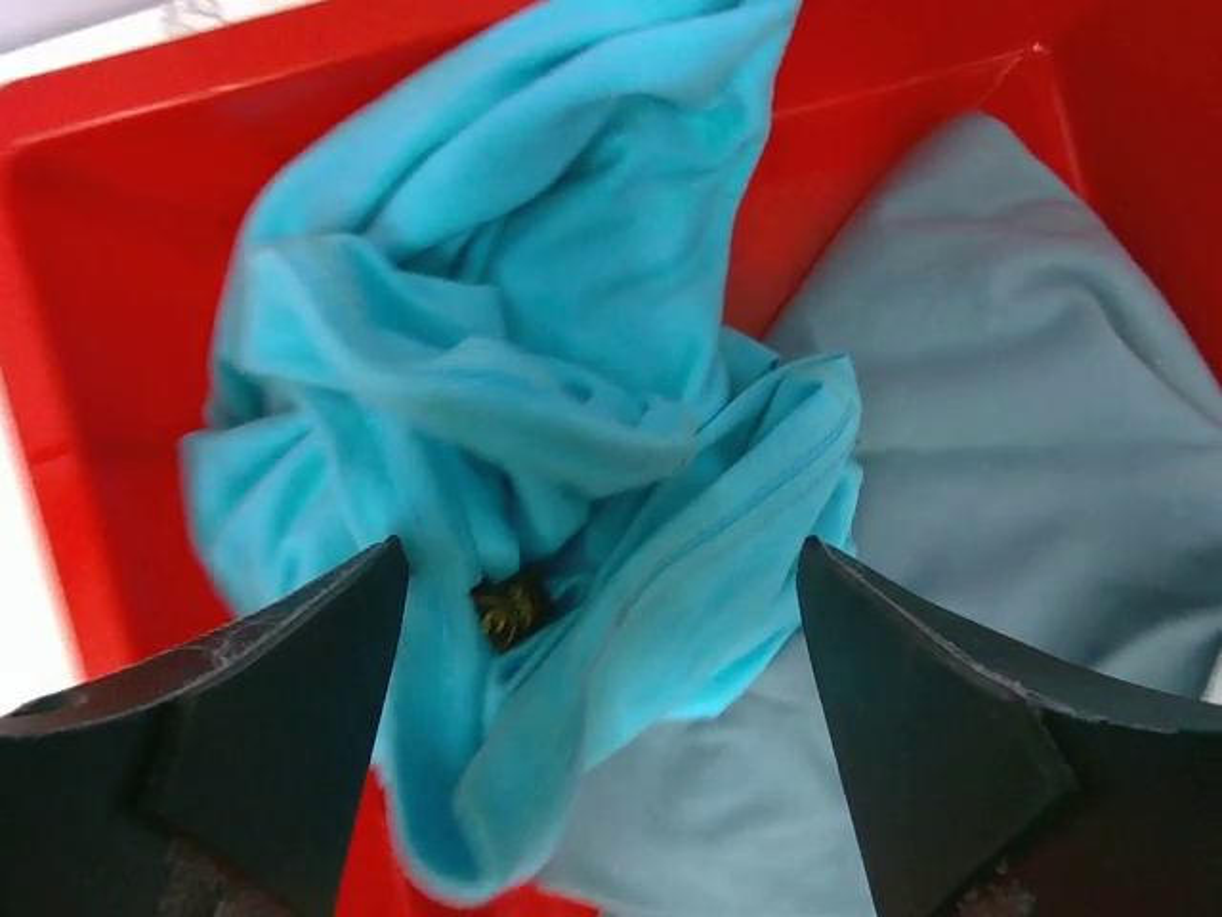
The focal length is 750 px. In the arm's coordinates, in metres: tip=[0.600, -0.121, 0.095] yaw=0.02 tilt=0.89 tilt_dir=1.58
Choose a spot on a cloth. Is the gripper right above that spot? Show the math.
Cloth: pixel (478, 362)
Going straight down, the gripper lands at: (598, 560)
Offset right in the picture ~ -0.022 m
Offset up in the picture ~ 0.039 m
Picture right, in the arm's axes = (cos(yaw), sin(yaw)) = (cos(0.02), sin(0.02)) = (1.000, 0.020)
Picture up, in the arm's axes = (-sin(yaw), cos(yaw)) = (-0.020, 1.000)
Move = offset right * picture right + offset up * picture up = -0.022 * (1.000, 0.020) + 0.039 * (-0.020, 1.000) = (-0.023, 0.039) m
Goal = tip + move = (0.600, -0.121) + (-0.023, 0.039) = (0.577, -0.082) m
Length of the move = sqrt((-0.023)**2 + 0.039**2) = 0.045 m
Lined up (within 0.02 m)? 0.045 >= 0.02, so no
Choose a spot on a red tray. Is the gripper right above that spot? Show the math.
Red tray: pixel (138, 157)
Going straight down, the gripper lands at: (598, 560)
Offset right in the picture ~ -0.096 m
Offset up in the picture ~ 0.086 m
Picture right, in the arm's axes = (cos(yaw), sin(yaw)) = (cos(0.02), sin(0.02)) = (1.000, 0.020)
Picture up, in the arm's axes = (-sin(yaw), cos(yaw)) = (-0.020, 1.000)
Move = offset right * picture right + offset up * picture up = -0.096 * (1.000, 0.020) + 0.086 * (-0.020, 1.000) = (-0.098, 0.084) m
Goal = tip + move = (0.600, -0.121) + (-0.098, 0.084) = (0.502, -0.037) m
Length of the move = sqrt((-0.098)**2 + 0.084**2) = 0.129 m
Lined up (within 0.02 m)? 0.129 >= 0.02, so no
